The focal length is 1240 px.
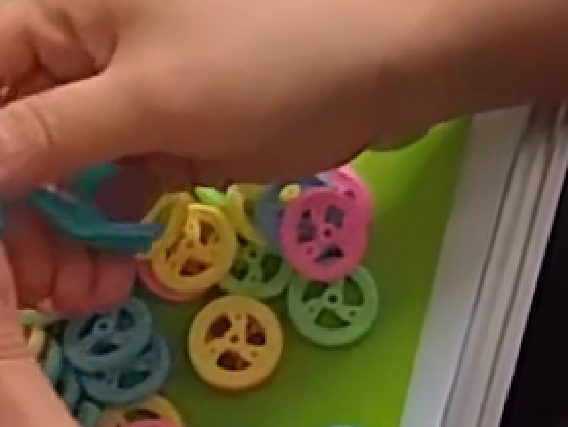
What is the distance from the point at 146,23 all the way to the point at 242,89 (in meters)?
0.03

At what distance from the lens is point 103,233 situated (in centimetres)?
33.8

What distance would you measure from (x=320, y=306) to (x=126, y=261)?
3.36 inches

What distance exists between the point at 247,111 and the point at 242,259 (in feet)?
0.29

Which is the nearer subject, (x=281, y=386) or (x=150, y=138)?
(x=150, y=138)

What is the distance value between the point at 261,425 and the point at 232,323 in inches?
1.37

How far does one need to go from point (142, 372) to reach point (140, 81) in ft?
0.38

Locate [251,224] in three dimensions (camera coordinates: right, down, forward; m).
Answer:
(-0.011, 0.004, 0.409)

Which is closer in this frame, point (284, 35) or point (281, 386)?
point (284, 35)

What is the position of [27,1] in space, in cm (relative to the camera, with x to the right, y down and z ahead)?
(-6.9, -5.7, 33.7)

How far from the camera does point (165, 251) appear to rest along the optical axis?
40.9 centimetres

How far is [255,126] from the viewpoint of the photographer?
1.091 feet

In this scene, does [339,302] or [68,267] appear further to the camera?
[339,302]

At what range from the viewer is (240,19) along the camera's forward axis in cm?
33.9

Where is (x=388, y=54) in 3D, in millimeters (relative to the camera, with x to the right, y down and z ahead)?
(29, -43, 342)

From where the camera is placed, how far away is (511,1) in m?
0.36

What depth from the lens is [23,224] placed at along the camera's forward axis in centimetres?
33.4

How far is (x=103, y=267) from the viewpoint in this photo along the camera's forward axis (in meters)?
0.34

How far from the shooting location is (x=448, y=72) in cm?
35.8

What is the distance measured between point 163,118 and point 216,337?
0.328 ft

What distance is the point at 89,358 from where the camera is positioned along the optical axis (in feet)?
1.30
